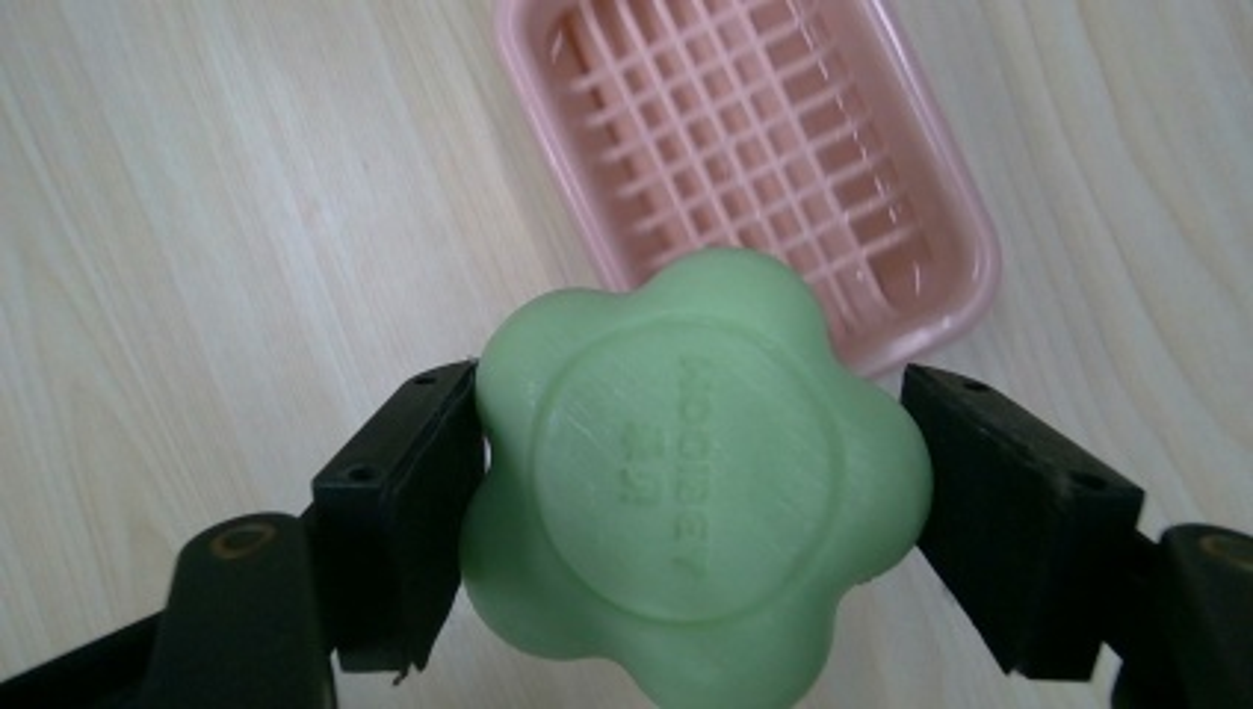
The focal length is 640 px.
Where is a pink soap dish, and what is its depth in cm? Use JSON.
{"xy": [737, 119], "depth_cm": 16.1}
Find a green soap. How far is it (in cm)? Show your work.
Location: (707, 491)
Opposite edges: (490, 458), (929, 500)
Size in pixels = sqrt((929 - 490)^2 + (500 - 458)^2) = 441 px
Real size ≈ 5.4 cm
Depth = focal length * real size / size in pixels = 640 * 5.4 / 441 = 7.8 cm
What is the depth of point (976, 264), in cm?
14.2
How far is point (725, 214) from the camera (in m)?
0.162
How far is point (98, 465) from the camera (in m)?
0.184
